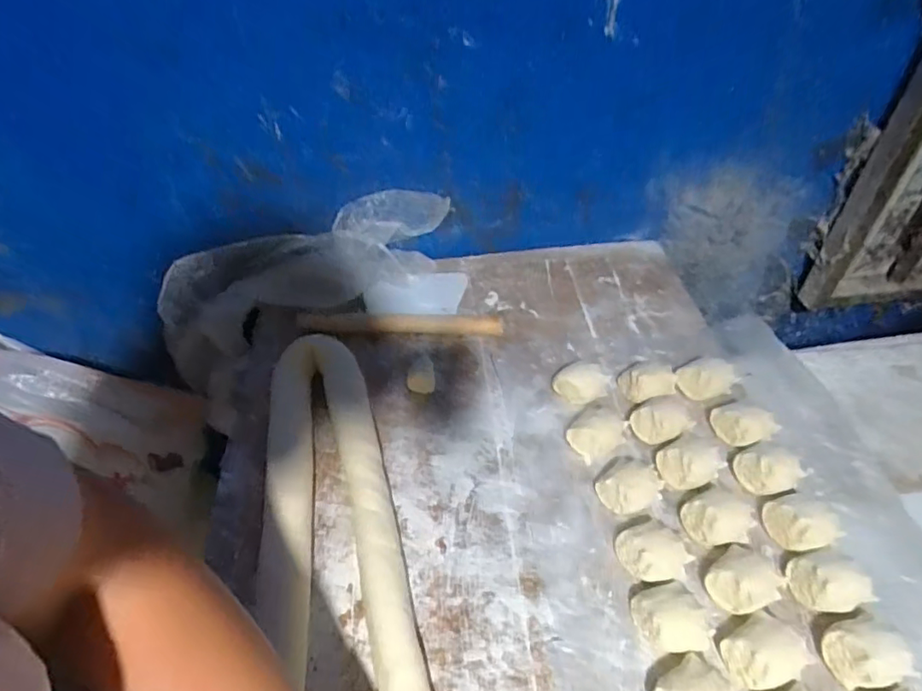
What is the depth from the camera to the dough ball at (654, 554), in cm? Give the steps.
Edge pixels: (617, 557), (694, 557)
True size across the view: about 7.1 cm
Size in the image = 694 - 617 = 77 px
Focal length: about 550 px
Depth = focal length * true size / size in the image = 550 * 7.1 / 77 = 50.7 cm
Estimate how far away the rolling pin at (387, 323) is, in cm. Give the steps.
Edge pixels: (296, 323), (505, 326)
True size across the view: about 28.0 cm
Size in the image = sqrt((505 - 296)^2 + (326 - 323)^2) = 209 px
Depth = focal length * true size / size in the image = 550 * 28.0 / 209 = 73.7 cm
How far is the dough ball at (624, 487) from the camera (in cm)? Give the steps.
Edge pixels: (594, 487), (662, 487)
True size across the view: about 6.9 cm
Size in the image = 662 - 594 = 68 px
Depth = focal length * true size / size in the image = 550 * 6.9 / 68 = 55.8 cm
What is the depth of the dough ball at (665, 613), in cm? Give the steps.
Edge pixels: (631, 617), (709, 617)
True size across the view: about 6.6 cm
Size in the image = 709 - 631 = 78 px
Depth = focal length * true size / size in the image = 550 * 6.6 / 78 = 46.5 cm
